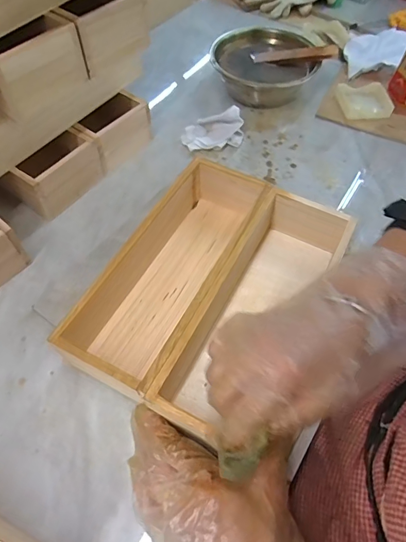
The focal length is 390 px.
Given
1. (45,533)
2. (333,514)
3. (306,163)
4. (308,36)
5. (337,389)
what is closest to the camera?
(337,389)

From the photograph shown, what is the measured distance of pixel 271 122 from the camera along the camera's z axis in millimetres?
623

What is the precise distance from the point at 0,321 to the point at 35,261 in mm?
82

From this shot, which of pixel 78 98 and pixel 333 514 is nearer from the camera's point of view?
pixel 333 514

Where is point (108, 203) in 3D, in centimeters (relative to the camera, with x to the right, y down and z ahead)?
(-12.9, -9.3, 53.0)

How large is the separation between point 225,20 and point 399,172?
54.5cm

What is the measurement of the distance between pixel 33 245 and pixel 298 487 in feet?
1.348

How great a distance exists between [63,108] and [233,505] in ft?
1.463

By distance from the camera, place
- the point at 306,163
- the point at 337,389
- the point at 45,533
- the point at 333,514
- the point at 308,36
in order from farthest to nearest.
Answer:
the point at 308,36 > the point at 306,163 > the point at 333,514 > the point at 45,533 > the point at 337,389

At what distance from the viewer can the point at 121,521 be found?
1.075 feet

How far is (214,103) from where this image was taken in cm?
64.0

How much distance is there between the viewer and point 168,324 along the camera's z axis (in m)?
0.414

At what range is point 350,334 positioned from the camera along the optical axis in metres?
0.239

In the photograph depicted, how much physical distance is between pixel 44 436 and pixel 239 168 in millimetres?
409

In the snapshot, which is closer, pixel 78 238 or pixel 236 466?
pixel 236 466

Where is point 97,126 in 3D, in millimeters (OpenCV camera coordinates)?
(-160, -220, 590)

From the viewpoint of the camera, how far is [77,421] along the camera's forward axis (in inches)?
14.61

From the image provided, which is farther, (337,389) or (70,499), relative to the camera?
(70,499)

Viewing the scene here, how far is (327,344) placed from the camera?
0.236 m

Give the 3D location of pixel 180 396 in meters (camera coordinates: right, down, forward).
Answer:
(-0.021, 0.119, 0.371)

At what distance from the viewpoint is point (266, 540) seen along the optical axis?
0.885 feet

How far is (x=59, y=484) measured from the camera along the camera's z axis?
1.131 feet

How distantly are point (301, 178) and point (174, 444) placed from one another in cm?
39.6
